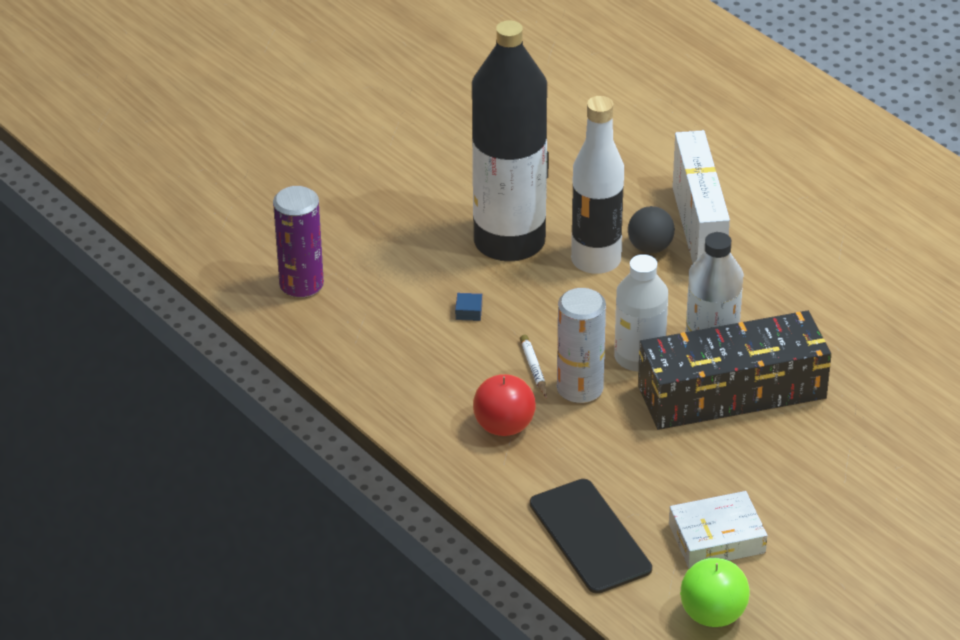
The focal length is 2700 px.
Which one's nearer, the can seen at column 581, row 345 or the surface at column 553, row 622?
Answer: can seen at column 581, row 345
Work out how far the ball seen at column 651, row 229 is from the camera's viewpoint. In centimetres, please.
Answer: 321
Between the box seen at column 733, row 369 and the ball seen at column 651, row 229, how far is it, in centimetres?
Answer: 28
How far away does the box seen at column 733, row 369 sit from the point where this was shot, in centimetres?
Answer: 299
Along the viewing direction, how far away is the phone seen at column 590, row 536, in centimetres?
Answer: 289
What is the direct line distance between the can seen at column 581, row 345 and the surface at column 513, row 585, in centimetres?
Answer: 105
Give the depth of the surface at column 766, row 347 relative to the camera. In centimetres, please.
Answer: 302
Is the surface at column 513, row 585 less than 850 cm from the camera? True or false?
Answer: True.
